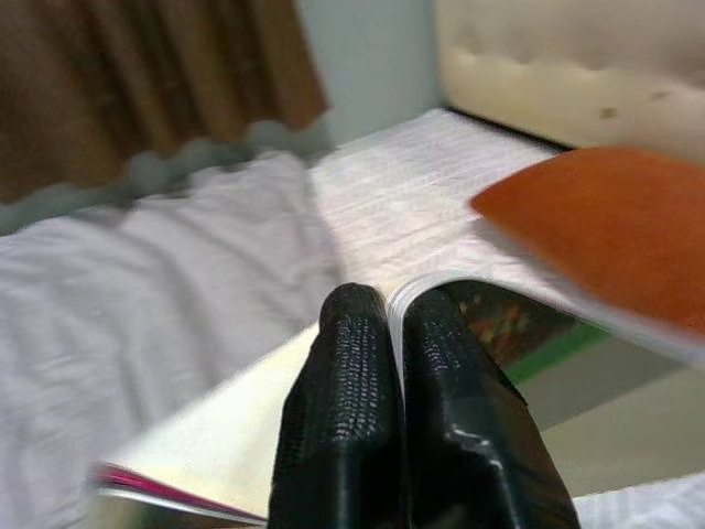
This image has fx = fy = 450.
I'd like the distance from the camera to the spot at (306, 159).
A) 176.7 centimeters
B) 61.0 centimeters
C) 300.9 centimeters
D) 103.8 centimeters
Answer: D
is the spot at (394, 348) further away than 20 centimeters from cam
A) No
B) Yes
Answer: A
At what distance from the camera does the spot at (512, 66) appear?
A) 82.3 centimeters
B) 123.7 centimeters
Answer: A
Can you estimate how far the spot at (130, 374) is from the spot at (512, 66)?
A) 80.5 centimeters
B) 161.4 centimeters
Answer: A
